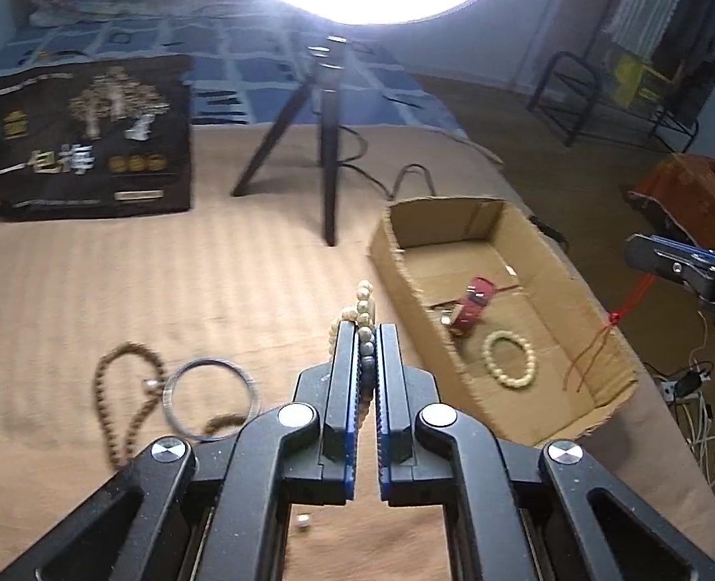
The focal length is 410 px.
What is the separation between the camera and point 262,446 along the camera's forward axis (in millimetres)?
70

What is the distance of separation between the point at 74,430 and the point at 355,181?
41.4 centimetres

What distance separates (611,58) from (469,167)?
1929mm

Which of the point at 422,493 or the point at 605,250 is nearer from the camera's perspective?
the point at 422,493

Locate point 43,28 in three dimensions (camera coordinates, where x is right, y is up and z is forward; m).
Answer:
(-0.813, 0.618, 0.639)

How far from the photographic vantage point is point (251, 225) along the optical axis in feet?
1.345

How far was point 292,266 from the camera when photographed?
39.0 centimetres

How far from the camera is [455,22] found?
5.117ft

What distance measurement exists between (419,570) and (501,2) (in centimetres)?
211.2

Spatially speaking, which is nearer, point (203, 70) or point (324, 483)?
point (324, 483)

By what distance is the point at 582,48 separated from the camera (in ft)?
5.910

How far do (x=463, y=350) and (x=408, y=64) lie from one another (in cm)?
172.8

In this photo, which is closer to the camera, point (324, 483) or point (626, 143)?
point (324, 483)

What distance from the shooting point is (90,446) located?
0.234m

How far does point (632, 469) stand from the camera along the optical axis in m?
0.319

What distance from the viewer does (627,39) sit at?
135.5 cm

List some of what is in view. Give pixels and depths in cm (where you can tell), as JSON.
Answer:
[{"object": "cream pearl necklace", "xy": [359, 307]}, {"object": "black tripod", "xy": [326, 144], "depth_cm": 37.4}, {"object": "black printed bag", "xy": [87, 138], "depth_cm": 30.9}, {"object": "clear bangle", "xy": [210, 396]}, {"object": "brown bead string", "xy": [124, 383]}, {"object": "cardboard box", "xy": [595, 310], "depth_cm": 35.7}]

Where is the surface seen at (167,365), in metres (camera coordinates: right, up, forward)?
(-0.148, -0.062, 0.294)
